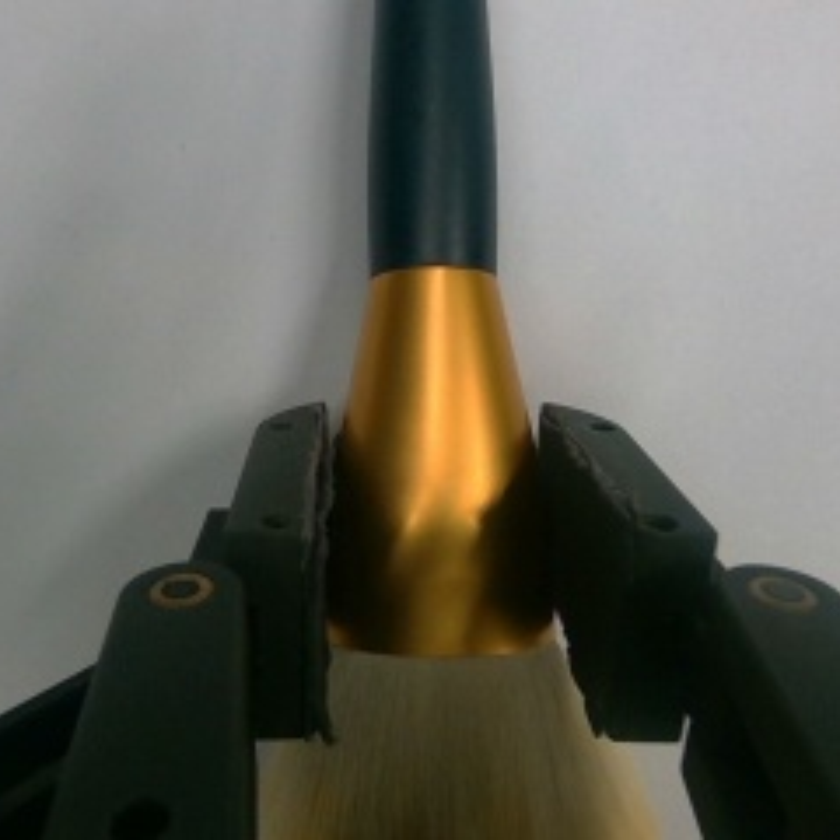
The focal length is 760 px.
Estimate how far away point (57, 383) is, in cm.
11.4
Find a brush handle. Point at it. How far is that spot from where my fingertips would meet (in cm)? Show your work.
Where the fingertips would meet: at (436, 463), depth: about 11.2 cm
Brush handle: at (432, 134), depth: about 8.6 cm
Forward = object depth - fingertip depth = 8.6 - 11.2 = -2.6 cm
Right of the fingertips: about -0.3 cm
Down from the fingertips: about -3.9 cm
Straight-line distance = sqrt(forward^2 + right^2 + down^2) = sqrt((-2.6)^2 + (-0.3)^2 + (-3.9)^2) = 4.7 cm
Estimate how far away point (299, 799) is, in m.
0.071
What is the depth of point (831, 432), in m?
0.116
